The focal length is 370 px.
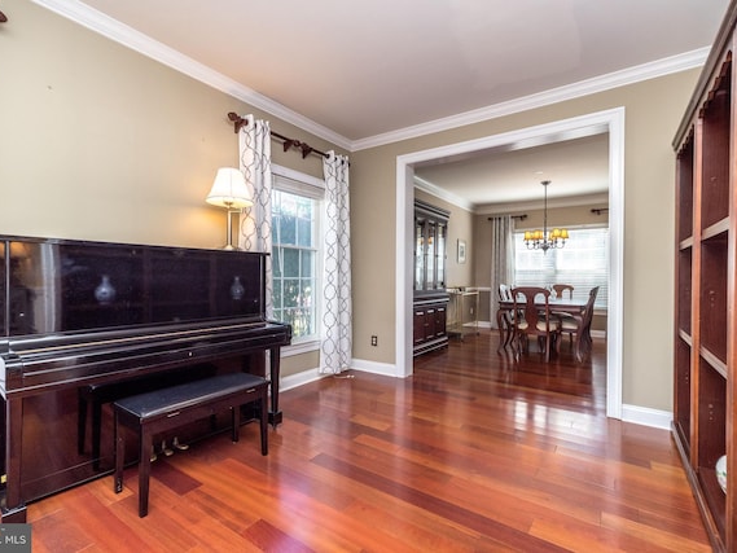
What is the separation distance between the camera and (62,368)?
4.89 feet

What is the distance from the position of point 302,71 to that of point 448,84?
44.7 inches

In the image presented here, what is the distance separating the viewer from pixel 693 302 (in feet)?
6.39

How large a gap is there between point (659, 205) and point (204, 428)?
11.4 feet

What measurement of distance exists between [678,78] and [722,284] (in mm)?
1690

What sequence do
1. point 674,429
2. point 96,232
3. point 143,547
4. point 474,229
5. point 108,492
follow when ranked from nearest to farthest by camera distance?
point 143,547 → point 108,492 → point 96,232 → point 674,429 → point 474,229

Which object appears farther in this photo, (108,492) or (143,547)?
(108,492)

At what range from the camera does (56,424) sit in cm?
174

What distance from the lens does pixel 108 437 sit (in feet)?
6.25

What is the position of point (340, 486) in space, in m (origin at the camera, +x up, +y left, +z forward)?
(-1.05, 0.15, 1.86)

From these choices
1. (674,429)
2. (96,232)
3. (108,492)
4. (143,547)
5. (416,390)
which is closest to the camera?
(143,547)

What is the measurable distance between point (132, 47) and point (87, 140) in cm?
70

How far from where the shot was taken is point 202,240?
2674mm

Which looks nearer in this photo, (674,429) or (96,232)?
(96,232)

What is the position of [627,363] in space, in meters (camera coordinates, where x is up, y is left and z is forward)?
(-0.64, -1.91, 2.81)

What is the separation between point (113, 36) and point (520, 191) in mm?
6008

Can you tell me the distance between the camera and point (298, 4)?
2051 mm

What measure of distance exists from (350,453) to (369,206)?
266 centimetres

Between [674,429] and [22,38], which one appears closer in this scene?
[22,38]

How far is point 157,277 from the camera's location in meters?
2.08

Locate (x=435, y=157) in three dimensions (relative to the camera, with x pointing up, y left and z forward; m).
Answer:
(1.17, -0.66, 3.69)

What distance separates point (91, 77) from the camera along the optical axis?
6.90ft

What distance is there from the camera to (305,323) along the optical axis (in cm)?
371
